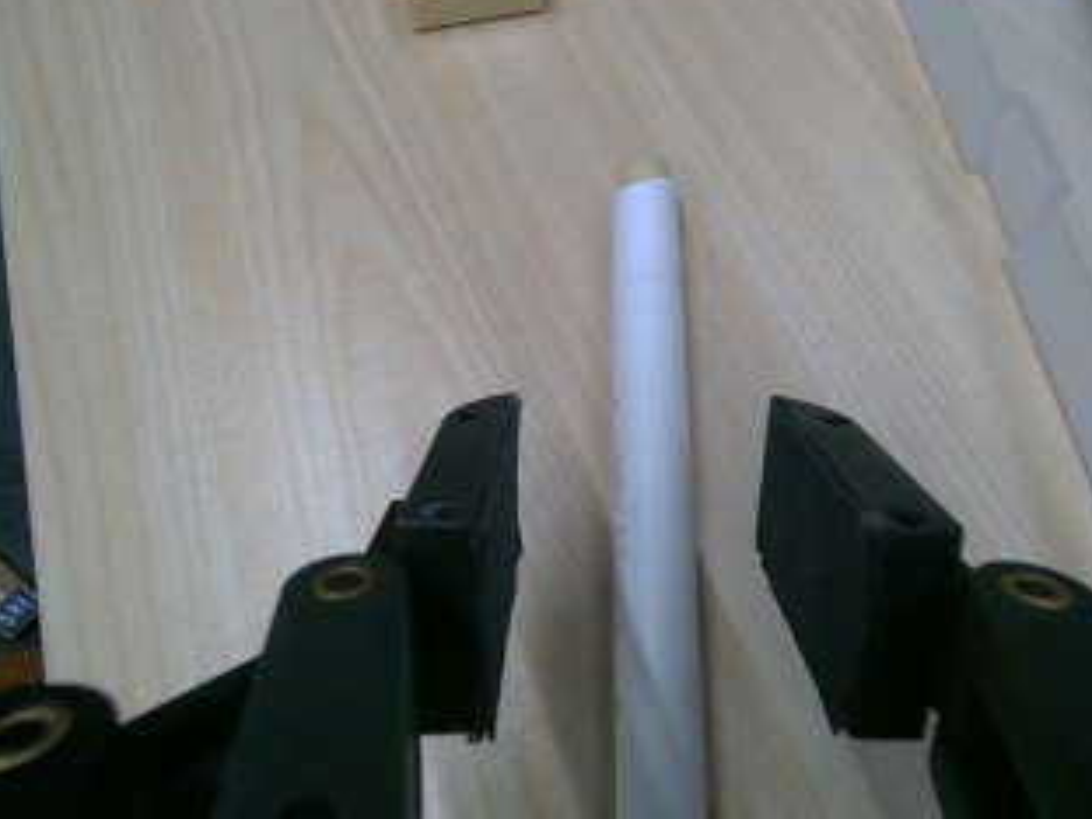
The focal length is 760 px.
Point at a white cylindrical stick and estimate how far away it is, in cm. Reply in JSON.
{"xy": [656, 663], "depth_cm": 11.0}
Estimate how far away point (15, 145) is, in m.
0.174
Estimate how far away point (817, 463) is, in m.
0.081
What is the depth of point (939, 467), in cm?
12.9
